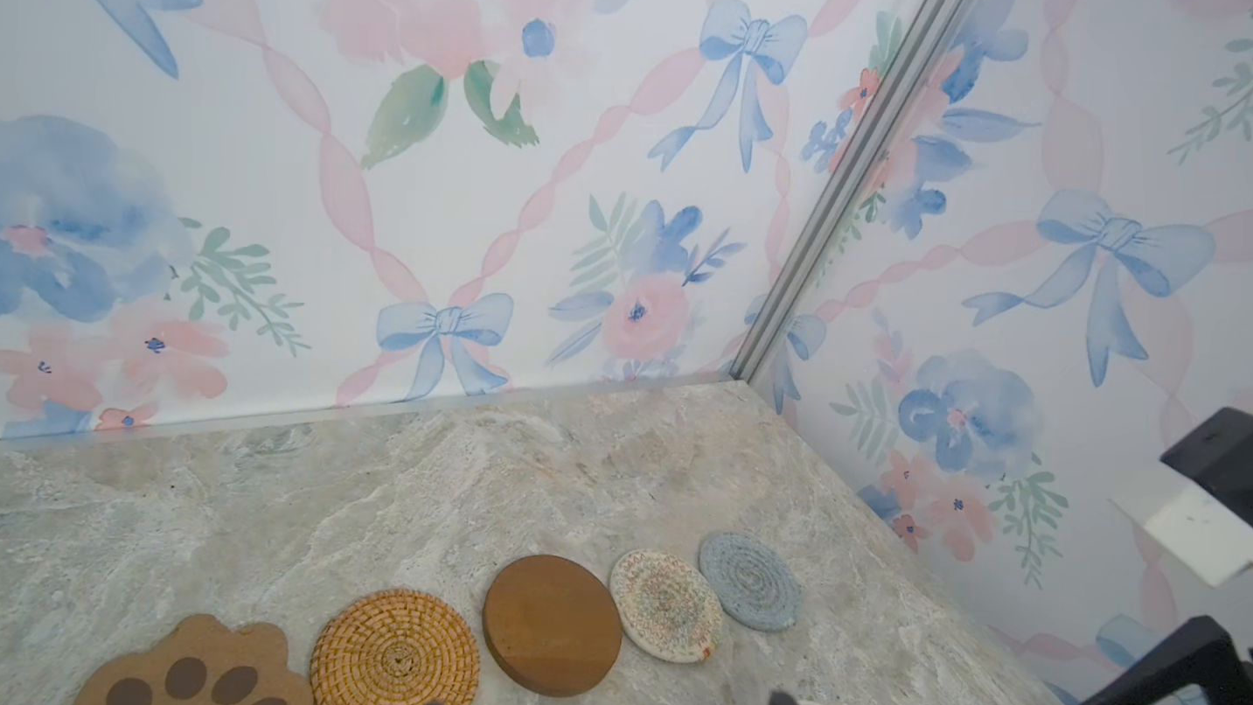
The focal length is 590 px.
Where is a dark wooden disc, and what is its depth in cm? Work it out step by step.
Pixel: (550, 610)
Endpoints: (500, 573), (603, 677)
Size in the image = sqrt((603 - 500)**2 + (677 - 573)**2) = 146 px
Actual size ~ 10.6 cm
Distance = focal length * actual size / size in the image = 590 * 10.6 / 146 = 42.8 cm
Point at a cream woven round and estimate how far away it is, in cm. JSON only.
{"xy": [393, 658], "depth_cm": 39.3}
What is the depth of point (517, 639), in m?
0.428
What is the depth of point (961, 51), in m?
0.678
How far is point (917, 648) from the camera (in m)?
0.583
